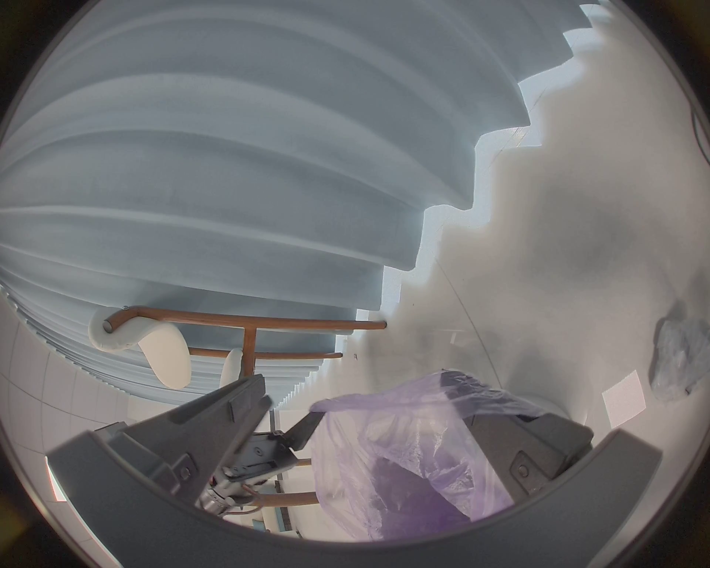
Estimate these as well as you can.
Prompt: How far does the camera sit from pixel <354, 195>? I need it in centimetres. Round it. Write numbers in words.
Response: thirty-six centimetres

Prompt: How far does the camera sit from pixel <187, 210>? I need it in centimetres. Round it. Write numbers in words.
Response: twenty-three centimetres

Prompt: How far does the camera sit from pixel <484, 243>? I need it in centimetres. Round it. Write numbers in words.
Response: thirty-four centimetres

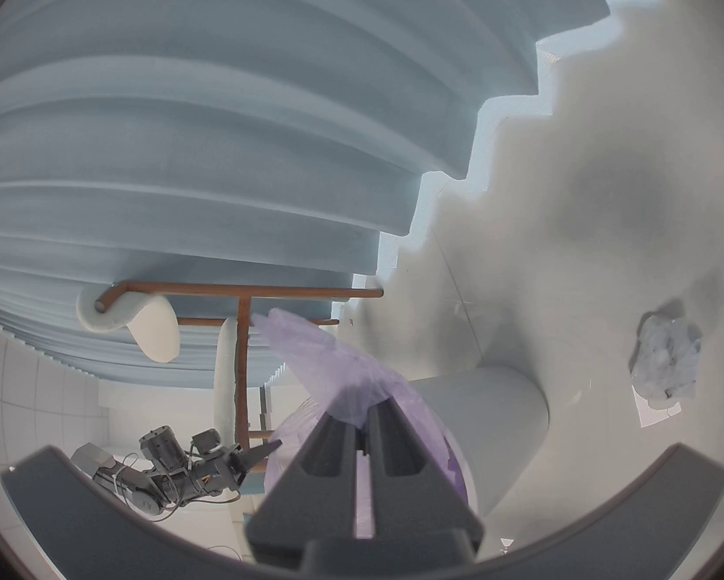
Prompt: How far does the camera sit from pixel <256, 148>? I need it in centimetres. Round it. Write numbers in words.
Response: thirty-two centimetres

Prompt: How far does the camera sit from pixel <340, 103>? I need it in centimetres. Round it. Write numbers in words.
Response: twenty-four centimetres

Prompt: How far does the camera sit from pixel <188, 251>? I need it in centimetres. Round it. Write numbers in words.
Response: forty-four centimetres

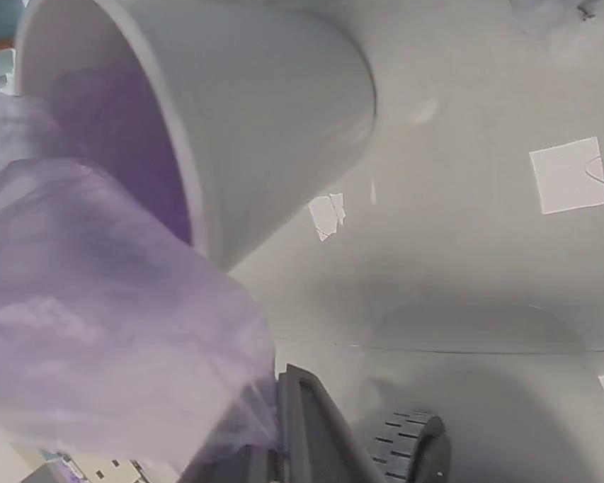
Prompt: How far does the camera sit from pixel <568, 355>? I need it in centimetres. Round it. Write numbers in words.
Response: thirty-two centimetres

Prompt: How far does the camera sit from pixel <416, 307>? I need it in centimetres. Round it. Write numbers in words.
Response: thirty-nine centimetres

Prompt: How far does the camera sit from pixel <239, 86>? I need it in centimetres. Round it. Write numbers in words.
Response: sixteen centimetres

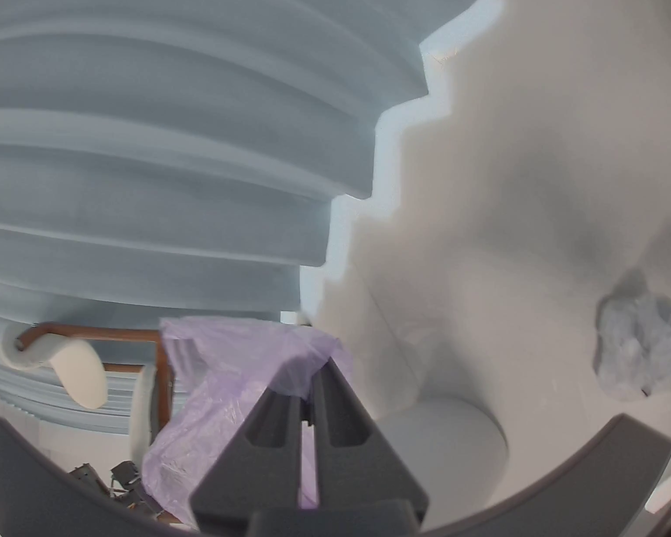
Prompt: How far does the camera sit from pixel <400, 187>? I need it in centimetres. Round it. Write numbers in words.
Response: forty-one centimetres

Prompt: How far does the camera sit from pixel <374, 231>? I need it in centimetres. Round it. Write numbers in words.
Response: forty-six centimetres

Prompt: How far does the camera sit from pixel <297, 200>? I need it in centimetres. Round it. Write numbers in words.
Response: forty-seven centimetres

